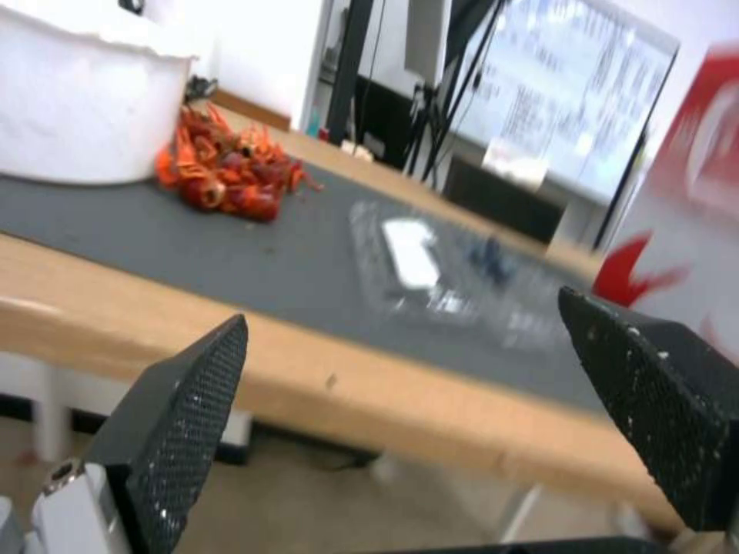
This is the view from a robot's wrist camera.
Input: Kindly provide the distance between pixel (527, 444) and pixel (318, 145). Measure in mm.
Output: ~641 millimeters
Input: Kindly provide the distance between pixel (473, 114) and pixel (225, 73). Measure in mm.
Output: ~2386 millimeters
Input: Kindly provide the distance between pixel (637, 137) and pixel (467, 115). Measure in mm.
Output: ~1292 millimeters
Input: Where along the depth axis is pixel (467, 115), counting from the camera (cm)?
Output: ~275.9 centimeters
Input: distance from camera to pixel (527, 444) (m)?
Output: ~0.243 meters
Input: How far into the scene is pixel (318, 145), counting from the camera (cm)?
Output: ~77.3 centimeters
